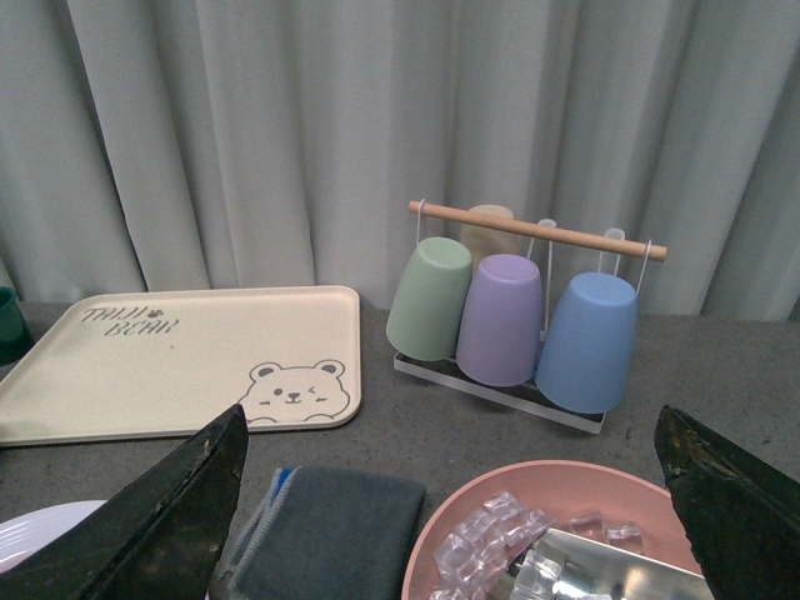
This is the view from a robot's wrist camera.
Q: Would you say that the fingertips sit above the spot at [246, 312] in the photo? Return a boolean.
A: false
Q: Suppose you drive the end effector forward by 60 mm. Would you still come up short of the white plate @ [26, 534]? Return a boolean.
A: true
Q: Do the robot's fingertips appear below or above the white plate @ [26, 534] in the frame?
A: above
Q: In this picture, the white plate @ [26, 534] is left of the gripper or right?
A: left
